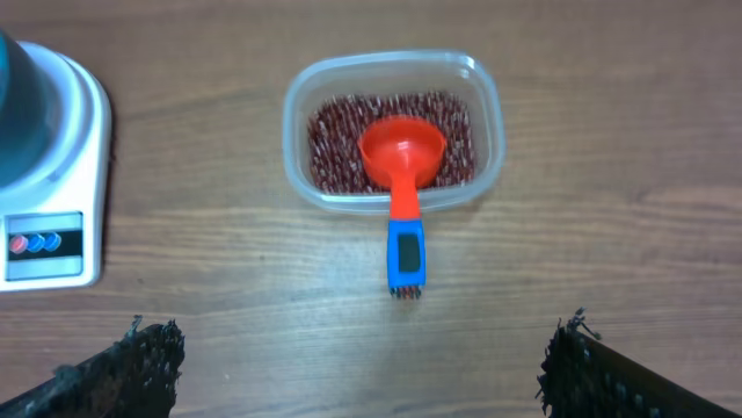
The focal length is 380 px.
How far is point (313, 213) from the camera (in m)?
0.34
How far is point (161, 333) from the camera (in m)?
0.09
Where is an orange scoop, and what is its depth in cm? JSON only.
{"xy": [402, 143], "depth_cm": 31.9}
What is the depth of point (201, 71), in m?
0.37
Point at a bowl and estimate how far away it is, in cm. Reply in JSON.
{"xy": [395, 71], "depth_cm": 29.4}
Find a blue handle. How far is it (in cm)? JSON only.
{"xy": [406, 244], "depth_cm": 23.2}
